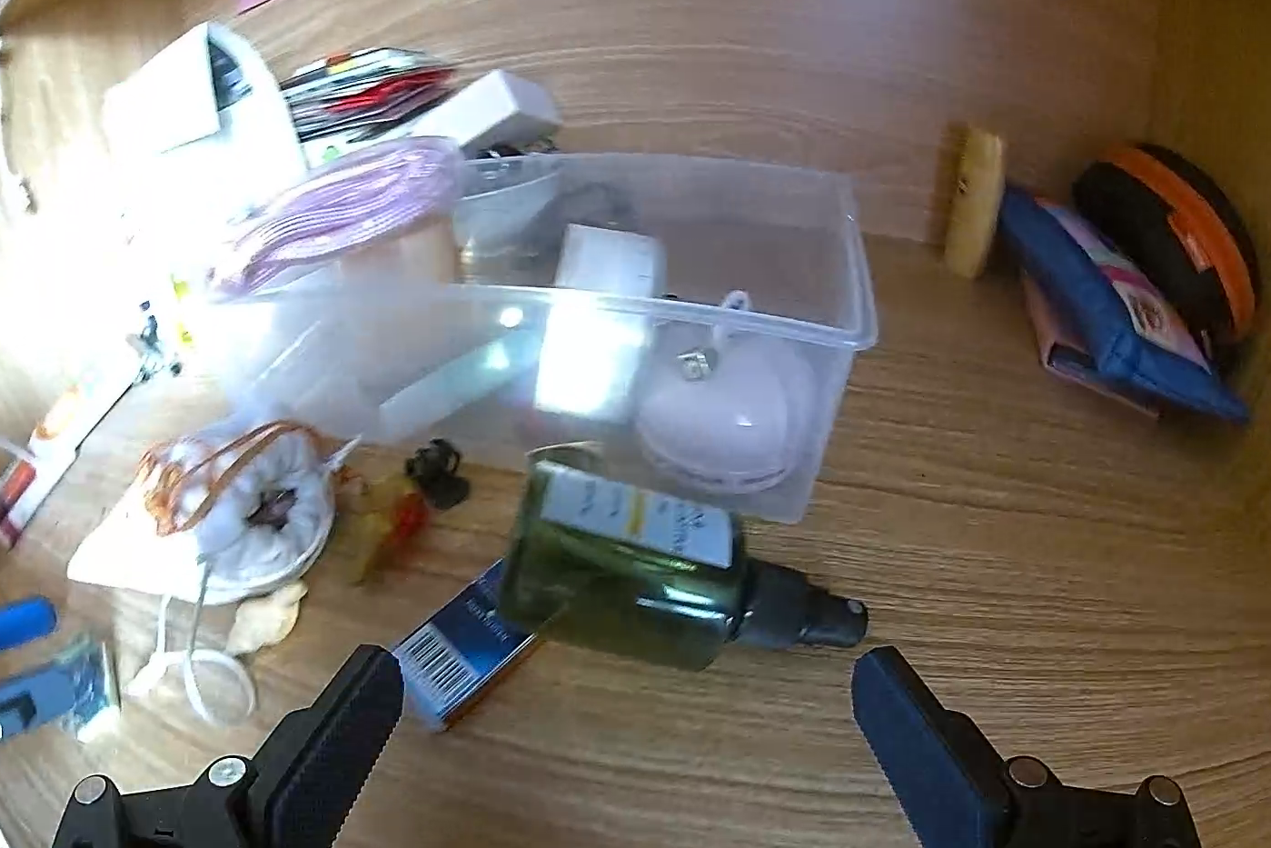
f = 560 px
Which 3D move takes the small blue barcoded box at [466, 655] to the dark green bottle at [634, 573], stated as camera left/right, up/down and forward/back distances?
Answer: right by 0.044 m / up by 0.026 m / back by 0.025 m
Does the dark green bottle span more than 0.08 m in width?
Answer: no
